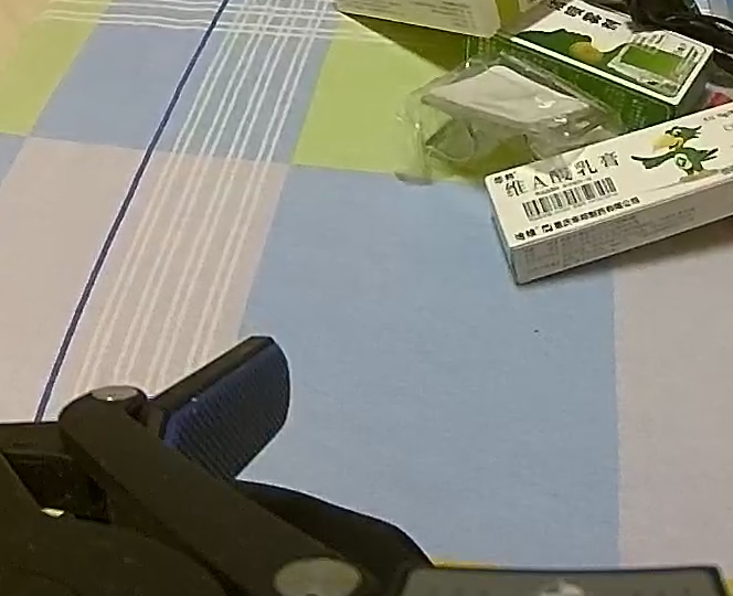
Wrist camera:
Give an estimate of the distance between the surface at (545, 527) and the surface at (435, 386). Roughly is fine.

about 7 cm

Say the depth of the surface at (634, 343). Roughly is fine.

about 31 cm

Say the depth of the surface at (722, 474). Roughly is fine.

about 28 cm

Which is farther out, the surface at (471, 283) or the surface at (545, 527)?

the surface at (471, 283)

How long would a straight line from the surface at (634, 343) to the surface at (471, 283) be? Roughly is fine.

about 7 cm

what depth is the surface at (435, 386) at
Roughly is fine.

about 31 cm

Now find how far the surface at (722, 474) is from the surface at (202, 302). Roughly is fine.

about 21 cm

